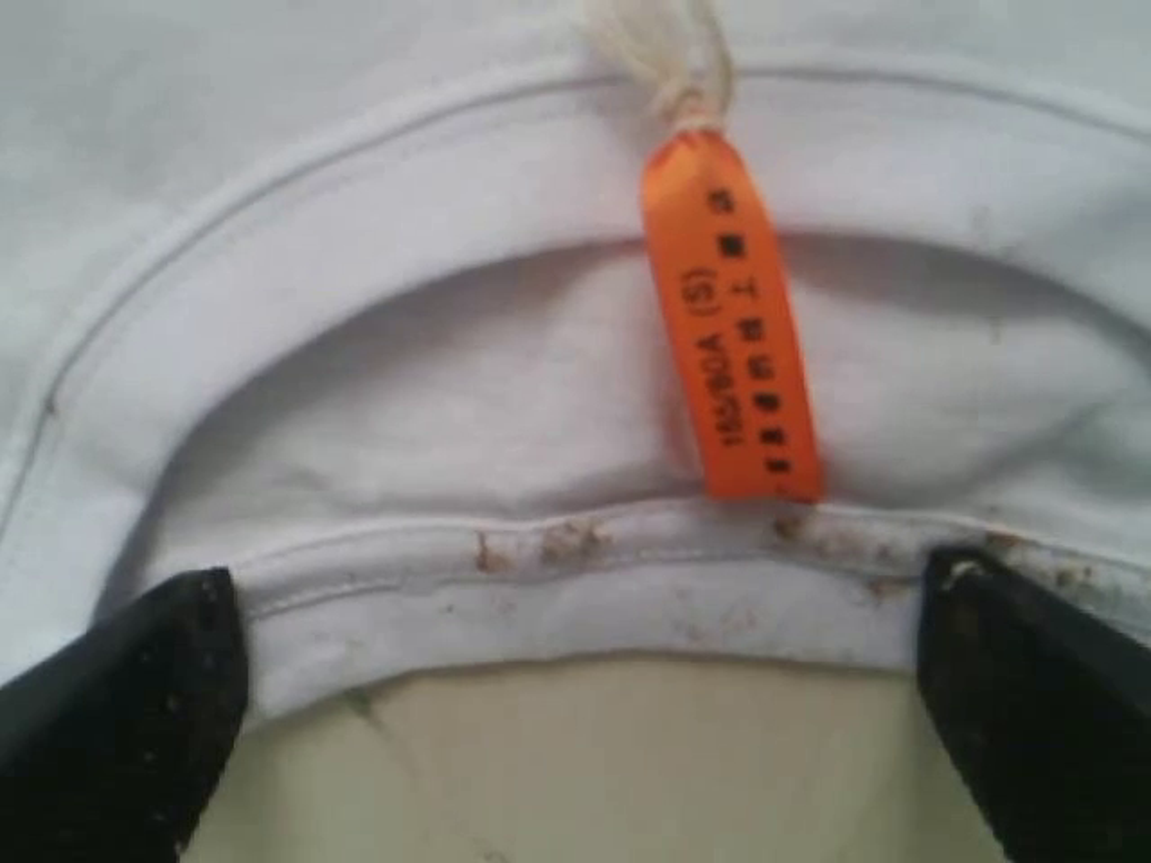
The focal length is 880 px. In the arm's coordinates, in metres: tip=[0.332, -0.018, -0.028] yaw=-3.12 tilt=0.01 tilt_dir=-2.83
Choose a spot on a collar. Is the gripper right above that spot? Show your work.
Collar: pixel (542, 576)
Where the gripper would land: (584, 629)
Error right in the image ≈ -0.005 m
Error up in the image ≈ 0.010 m
Image right, in the arm's axes = (cos(yaw), sin(yaw)) = (cos(-3.12), sin(-3.12)) = (-1.000, -0.022)
Image up, in the arm's axes = (-sin(yaw), cos(yaw)) = (0.022, -1.000)
Move = error right * image right + error up * image up = -0.005 * (-1.000, -0.022) + 0.010 * (0.022, -1.000) = (0.005, -0.010) m
Goal = tip + move = (0.332, -0.018) + (0.005, -0.010) = (0.337, -0.028) m
Length of the move = sqrt(0.005^2 + (-0.010)^2) = 0.011 m
Lined up (within 0.02 m)? 0.011 < 0.02, so yes
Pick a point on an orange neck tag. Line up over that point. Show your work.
Orange neck tag: pixel (729, 324)
Where the gripper would land: (584, 629)
Error right in the image ≈ 0.015 m
Error up in the image ≈ 0.046 m
Image right, in the arm's axes = (cos(yaw), sin(yaw)) = (cos(-3.12), sin(-3.12)) = (-1.000, -0.022)
Image up, in the arm's axes = (-sin(yaw), cos(yaw)) = (0.022, -1.000)
Move = error right * image right + error up * image up = 0.015 * (-1.000, -0.022) + 0.046 * (0.022, -1.000) = (-0.014, -0.046) m
Goal = tip + move = (0.332, -0.018) + (-0.014, -0.046) = (0.318, -0.064) m
Length of the move = sqrt((-0.014)^2 + (-0.046)^2) = 0.048 m
Already lined up (within 0.02 m)? 0.048 >= 0.02, so no
